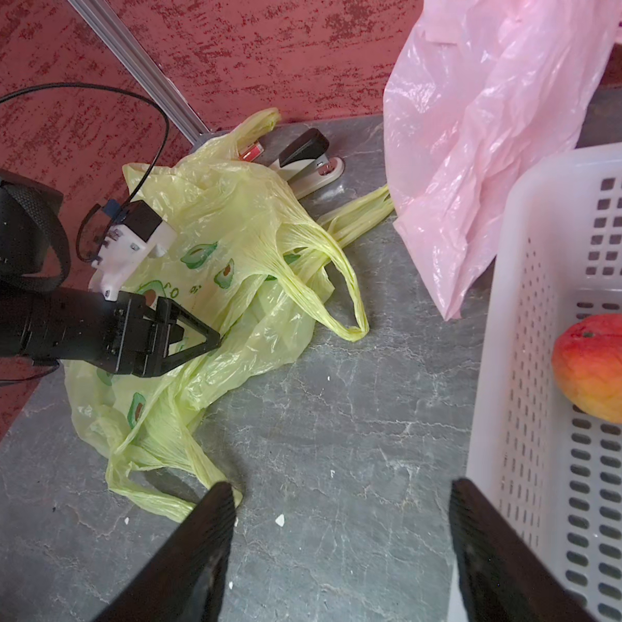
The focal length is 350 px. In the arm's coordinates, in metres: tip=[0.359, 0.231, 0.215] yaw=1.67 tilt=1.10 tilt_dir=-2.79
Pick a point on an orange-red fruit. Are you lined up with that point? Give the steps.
Orange-red fruit: pixel (620, 371)
Where the gripper would land if lowered straight down: (462, 532)
Gap right in the picture ~ 0.106 m
Gap up in the picture ~ 0.067 m
Picture right, in the arm's axes = (cos(yaw), sin(yaw)) = (cos(1.67), sin(1.67)) = (-0.099, 0.995)
Picture up, in the arm's axes = (-sin(yaw), cos(yaw)) = (-0.995, -0.099)
Move = gap right * picture right + gap up * picture up = 0.106 * (-0.099, 0.995) + 0.067 * (-0.995, -0.099) = (-0.077, 0.099) m
Goal = tip + move = (0.359, 0.231) + (-0.077, 0.099) = (0.282, 0.330) m
Length of the move = sqrt((-0.077)**2 + 0.099**2) = 0.125 m
Lined up (within 0.02 m)? 0.125 >= 0.02, so no
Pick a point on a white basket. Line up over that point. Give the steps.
White basket: pixel (543, 301)
Where the gripper would land if lowered straight down: (462, 532)
Gap right in the picture ~ 0.086 m
Gap up in the picture ~ 0.126 m
Picture right, in the arm's axes = (cos(yaw), sin(yaw)) = (cos(1.67), sin(1.67)) = (-0.099, 0.995)
Picture up, in the arm's axes = (-sin(yaw), cos(yaw)) = (-0.995, -0.099)
Move = gap right * picture right + gap up * picture up = 0.086 * (-0.099, 0.995) + 0.126 * (-0.995, -0.099) = (-0.134, 0.073) m
Goal = tip + move = (0.359, 0.231) + (-0.134, 0.073) = (0.225, 0.304) m
Length of the move = sqrt((-0.134)**2 + 0.073**2) = 0.153 m
Lined up before moving (within 0.02 m)? 0.153 >= 0.02, so no
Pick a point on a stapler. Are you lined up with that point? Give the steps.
Stapler: pixel (307, 162)
Where the gripper would land if lowered straight down: (462, 532)
Gap right in the picture ~ -0.117 m
Gap up in the picture ~ 0.383 m
Picture right, in the arm's axes = (cos(yaw), sin(yaw)) = (cos(1.67), sin(1.67)) = (-0.099, 0.995)
Picture up, in the arm's axes = (-sin(yaw), cos(yaw)) = (-0.995, -0.099)
Move = gap right * picture right + gap up * picture up = -0.117 * (-0.099, 0.995) + 0.383 * (-0.995, -0.099) = (-0.370, -0.154) m
Goal = tip + move = (0.359, 0.231) + (-0.370, -0.154) = (-0.011, 0.077) m
Length of the move = sqrt((-0.370)**2 + (-0.154)**2) = 0.401 m
Lined up (within 0.02 m)? 0.401 >= 0.02, so no
